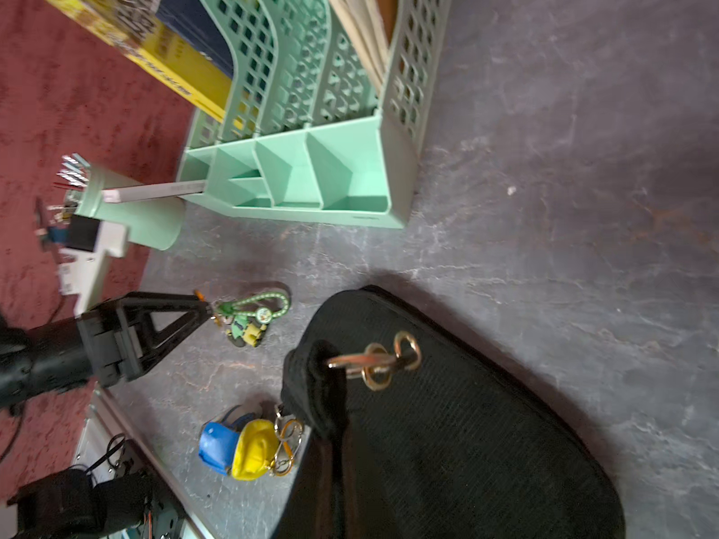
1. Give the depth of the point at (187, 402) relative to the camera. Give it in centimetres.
44.3
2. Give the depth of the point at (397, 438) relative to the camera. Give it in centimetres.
26.0
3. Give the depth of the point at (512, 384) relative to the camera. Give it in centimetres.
22.8
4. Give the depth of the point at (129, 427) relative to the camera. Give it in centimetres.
51.2
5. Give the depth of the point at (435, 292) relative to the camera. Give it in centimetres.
28.9
